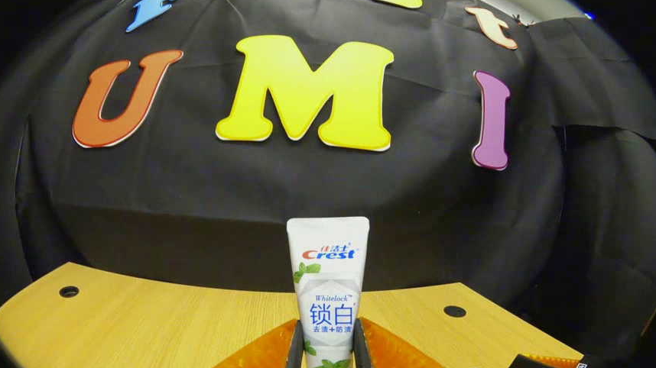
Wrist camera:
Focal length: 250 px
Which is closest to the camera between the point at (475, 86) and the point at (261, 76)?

The point at (261, 76), it seems.

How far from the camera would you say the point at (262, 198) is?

Close to 43.8 cm.

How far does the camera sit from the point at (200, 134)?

Estimated at 41.9 cm.

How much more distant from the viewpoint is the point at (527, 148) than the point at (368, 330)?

Roughly 40.6 cm.

